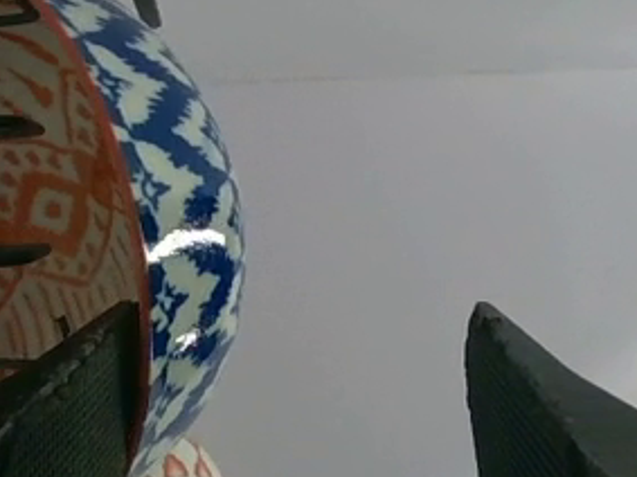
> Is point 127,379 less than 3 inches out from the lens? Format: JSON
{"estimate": false}
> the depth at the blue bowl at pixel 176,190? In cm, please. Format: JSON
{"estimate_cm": 14.7}
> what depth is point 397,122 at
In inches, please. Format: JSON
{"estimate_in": 43.0}
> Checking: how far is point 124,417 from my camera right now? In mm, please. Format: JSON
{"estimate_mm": 135}
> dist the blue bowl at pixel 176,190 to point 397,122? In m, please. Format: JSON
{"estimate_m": 0.964}
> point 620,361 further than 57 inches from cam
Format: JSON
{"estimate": false}
